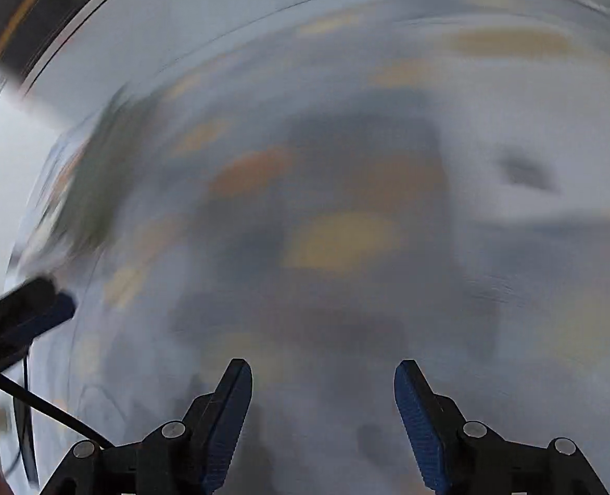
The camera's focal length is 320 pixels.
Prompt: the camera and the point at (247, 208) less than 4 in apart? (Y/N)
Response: N

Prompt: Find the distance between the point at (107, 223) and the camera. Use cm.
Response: 26.6 cm

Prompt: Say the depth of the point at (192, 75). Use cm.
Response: 32.2 cm

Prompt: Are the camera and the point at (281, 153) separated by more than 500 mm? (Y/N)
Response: N

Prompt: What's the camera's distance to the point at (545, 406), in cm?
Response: 9.3 cm

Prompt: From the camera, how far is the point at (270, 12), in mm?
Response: 331 mm

